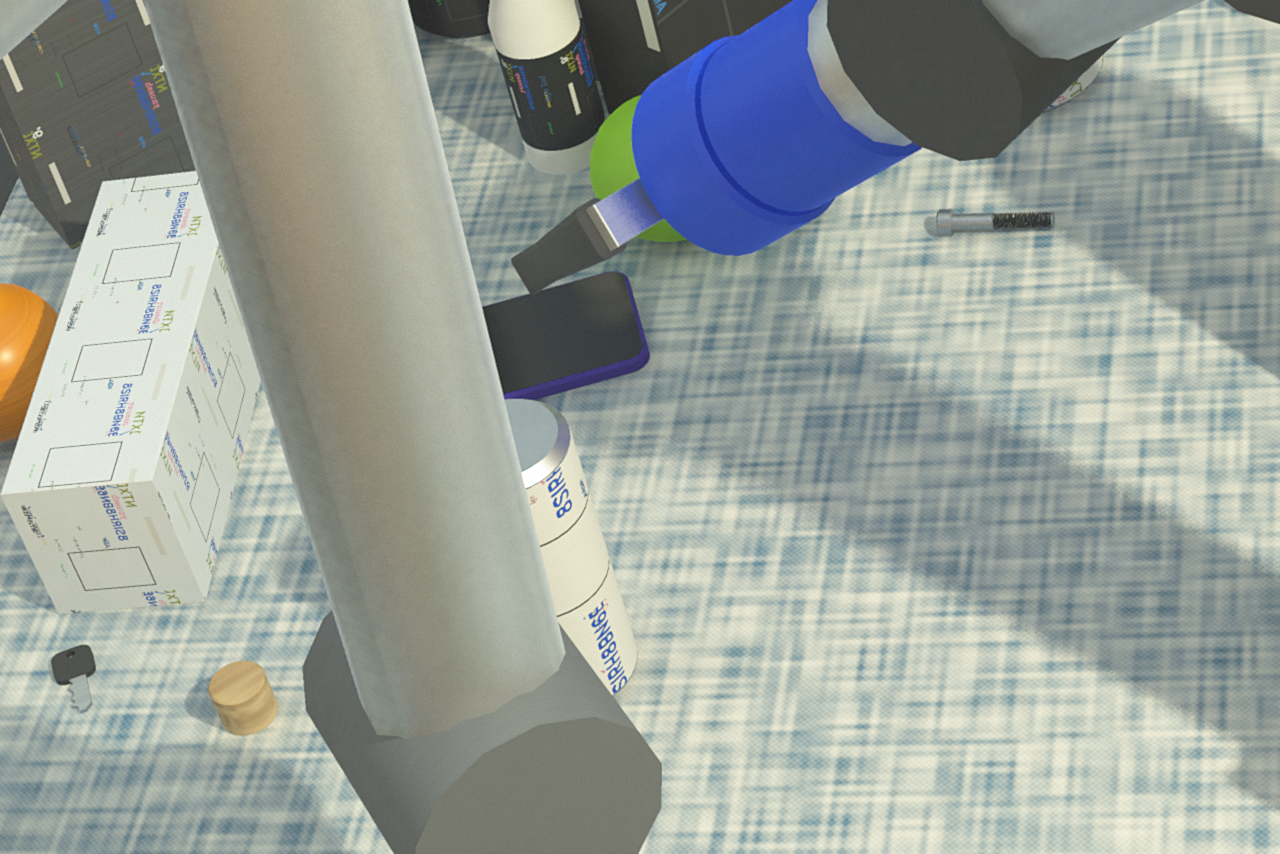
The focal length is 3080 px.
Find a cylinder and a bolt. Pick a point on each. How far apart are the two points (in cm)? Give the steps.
Cylinder: pixel (243, 697), depth: about 127.3 cm
Bolt: pixel (991, 221), depth: about 141.4 cm
Gap in the image plane: about 38.5 cm
Depth gap = 141.4 - 127.3 = 14.1 cm
Distance = sqrt(gap in the image plane^2 + depth gap^2) = sqrt(38.5^2 + 14.1^2) = 41.0 cm
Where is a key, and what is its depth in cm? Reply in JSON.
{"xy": [75, 673], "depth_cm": 133.1}
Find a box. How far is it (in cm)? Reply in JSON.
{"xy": [136, 408], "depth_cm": 133.5}
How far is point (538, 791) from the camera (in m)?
0.965
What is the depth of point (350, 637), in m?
0.948
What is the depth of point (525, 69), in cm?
147.8
